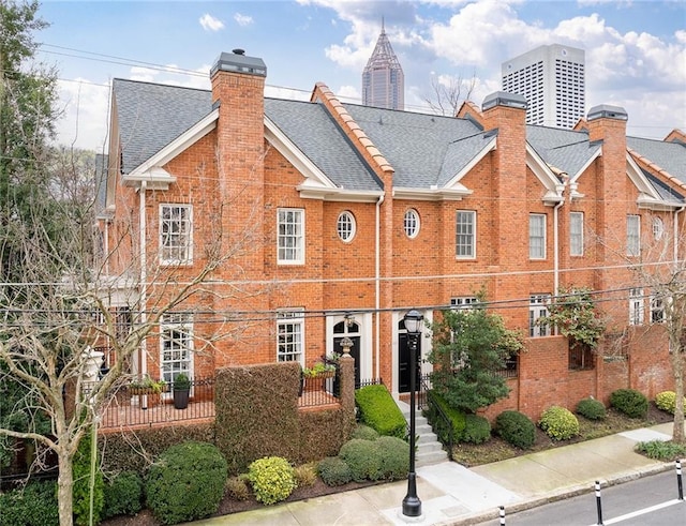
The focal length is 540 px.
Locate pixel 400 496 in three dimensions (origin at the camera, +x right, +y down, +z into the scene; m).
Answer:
(1.41, 5.74, 13.35)

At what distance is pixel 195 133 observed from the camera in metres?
14.8

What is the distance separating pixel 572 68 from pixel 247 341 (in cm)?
2896

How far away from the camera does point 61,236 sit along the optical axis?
35.5 feet

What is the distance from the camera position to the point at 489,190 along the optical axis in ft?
64.2

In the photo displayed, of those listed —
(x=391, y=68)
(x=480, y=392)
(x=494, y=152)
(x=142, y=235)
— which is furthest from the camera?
(x=391, y=68)

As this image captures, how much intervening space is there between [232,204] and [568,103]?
27818mm

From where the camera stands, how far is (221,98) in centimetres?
1488

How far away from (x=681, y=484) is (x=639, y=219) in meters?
12.8

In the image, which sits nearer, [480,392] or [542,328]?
[480,392]

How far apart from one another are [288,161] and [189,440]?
8.22m

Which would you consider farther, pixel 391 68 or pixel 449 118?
pixel 391 68

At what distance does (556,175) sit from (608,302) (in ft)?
17.3

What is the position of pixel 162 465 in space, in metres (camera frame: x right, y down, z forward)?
(-3.95, 4.43, 11.87)

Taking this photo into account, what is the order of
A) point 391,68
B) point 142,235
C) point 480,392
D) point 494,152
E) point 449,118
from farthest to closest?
1. point 391,68
2. point 449,118
3. point 494,152
4. point 480,392
5. point 142,235

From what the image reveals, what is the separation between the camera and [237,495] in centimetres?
1273

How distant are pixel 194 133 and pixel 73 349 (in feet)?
23.8

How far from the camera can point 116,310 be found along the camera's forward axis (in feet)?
42.9

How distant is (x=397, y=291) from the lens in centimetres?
1841

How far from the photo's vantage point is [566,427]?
17891mm

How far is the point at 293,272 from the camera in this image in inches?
647

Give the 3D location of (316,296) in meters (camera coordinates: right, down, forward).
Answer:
(-0.81, 1.02, 16.75)

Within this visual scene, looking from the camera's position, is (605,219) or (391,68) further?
(391,68)
